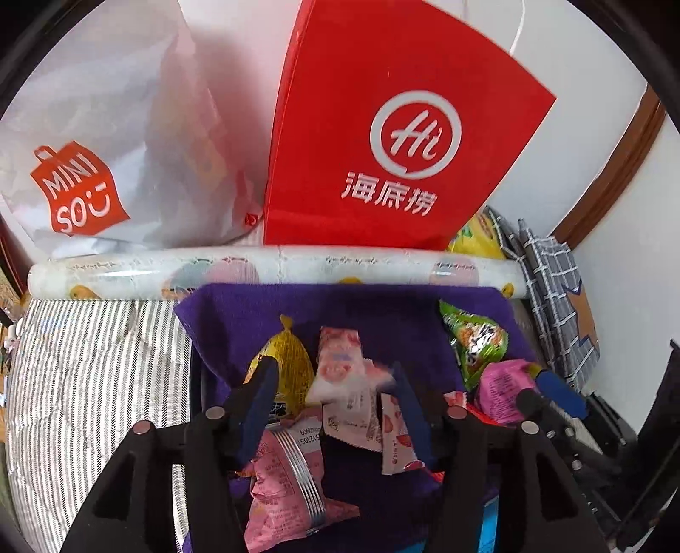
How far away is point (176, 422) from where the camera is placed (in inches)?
5.78

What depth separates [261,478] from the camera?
102 mm

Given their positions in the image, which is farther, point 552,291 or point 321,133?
point 552,291

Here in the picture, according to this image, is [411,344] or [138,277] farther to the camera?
[411,344]

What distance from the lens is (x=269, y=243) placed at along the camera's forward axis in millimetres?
258

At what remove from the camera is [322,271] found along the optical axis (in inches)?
8.38

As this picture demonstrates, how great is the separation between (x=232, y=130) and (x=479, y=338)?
33.5 centimetres

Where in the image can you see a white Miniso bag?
(106,149)

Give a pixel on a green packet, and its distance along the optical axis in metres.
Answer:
[472, 345], 0.217 metres

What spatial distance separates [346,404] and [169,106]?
0.762 feet

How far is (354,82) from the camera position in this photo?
138mm

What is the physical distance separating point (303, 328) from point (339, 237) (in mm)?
104

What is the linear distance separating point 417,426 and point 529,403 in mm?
112

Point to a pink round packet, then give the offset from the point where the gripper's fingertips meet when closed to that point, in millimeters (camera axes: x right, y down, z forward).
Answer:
(285, 472), offset (-25, 53, -25)

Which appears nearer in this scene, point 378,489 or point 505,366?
point 378,489

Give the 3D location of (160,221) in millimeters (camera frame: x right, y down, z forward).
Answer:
(-137, -57, 164)

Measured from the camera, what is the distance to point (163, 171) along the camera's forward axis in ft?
0.449

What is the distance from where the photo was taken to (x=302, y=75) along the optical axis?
0.423ft

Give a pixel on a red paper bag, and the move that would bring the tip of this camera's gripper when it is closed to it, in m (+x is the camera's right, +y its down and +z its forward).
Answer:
[383, 128], offset (0.037, -0.166, 0.042)

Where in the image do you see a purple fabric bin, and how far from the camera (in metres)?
[383,315], 0.240 metres

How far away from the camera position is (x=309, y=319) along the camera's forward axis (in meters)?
0.216

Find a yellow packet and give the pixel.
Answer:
[285, 366]

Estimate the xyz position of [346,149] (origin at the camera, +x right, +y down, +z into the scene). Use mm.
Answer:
(9, -117, 186)
